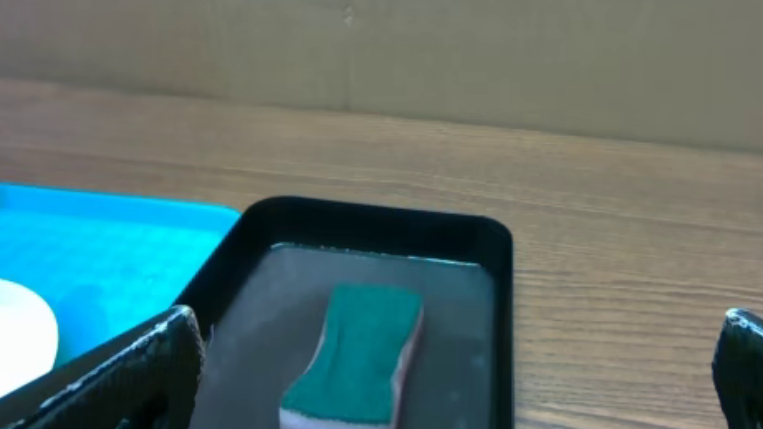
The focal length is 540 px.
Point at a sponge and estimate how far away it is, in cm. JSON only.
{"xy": [340, 404], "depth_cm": 25.1}
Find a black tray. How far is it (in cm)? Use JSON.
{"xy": [321, 241], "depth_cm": 39.8}
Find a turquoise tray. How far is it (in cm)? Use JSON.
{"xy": [105, 250], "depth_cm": 38.1}
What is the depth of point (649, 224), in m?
0.47
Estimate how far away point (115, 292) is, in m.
0.34
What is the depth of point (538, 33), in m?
0.57
